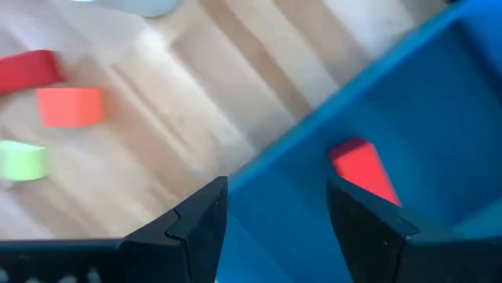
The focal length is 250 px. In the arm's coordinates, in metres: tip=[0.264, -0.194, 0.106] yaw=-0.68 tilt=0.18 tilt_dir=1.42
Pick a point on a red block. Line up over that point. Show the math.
Red block: at (28, 69)
Going straight down, the gripper lands at: (280, 142)
Error right in the picture ≈ -0.204 m
Error up in the picture ≈ 0.057 m
Picture right, in the arm's axes = (cos(yaw), sin(yaw)) = (cos(-0.68), sin(-0.68)) = (0.778, -0.629)
Picture up, in the arm's axes = (-sin(yaw), cos(yaw)) = (0.629, 0.778)
Move = error right × picture right + error up × picture up = -0.204 × (0.778, -0.629) + 0.057 × (0.629, 0.778) = (-0.123, 0.173) m
Goal = tip + move = (0.264, -0.194) + (-0.123, 0.173) = (0.141, -0.021) m
Length of the move = √((-0.123)² + 0.173²) = 0.212 m
Lined up before the move (within 0.02 m)? 0.212 ≥ 0.02, so no
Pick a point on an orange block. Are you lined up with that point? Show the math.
Orange block: at (70, 106)
Going straight down, the gripper lands at: (280, 142)
Error right in the picture ≈ -0.161 m
Error up in the picture ≈ 0.028 m
Picture right, in the arm's axes = (cos(yaw), sin(yaw)) = (cos(-0.68), sin(-0.68)) = (0.778, -0.629)
Picture up, in the arm's axes = (-sin(yaw), cos(yaw)) = (0.629, 0.778)
Move = error right × picture right + error up × picture up = -0.161 × (0.778, -0.629) + 0.028 × (0.629, 0.778) = (-0.108, 0.123) m
Goal = tip + move = (0.264, -0.194) + (-0.108, 0.123) = (0.156, -0.071) m
Length of the move = √((-0.108)² + 0.123²) = 0.164 m
Lined up (within 0.02 m)? 0.164 ≥ 0.02, so no
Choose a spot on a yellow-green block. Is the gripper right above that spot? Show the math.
Yellow-green block: at (25, 167)
Going straight down, the gripper lands at: (280, 142)
Error right in the picture ≈ -0.227 m
Error up in the picture ≈ -0.028 m
Picture right, in the arm's axes = (cos(yaw), sin(yaw)) = (cos(-0.68), sin(-0.68)) = (0.778, -0.629)
Picture up, in the arm's axes = (-sin(yaw), cos(yaw)) = (0.629, 0.778)
Move = error right × picture right + error up × picture up = -0.227 × (0.778, -0.629) + (-0.028) × (0.629, 0.778) = (-0.194, 0.121) m
Goal = tip + move = (0.264, -0.194) + (-0.194, 0.121) = (0.070, -0.073) m
Length of the move = √((-0.194)² + 0.121²) = 0.229 m
Lined up (within 0.02 m)? 0.229 ≥ 0.02, so no
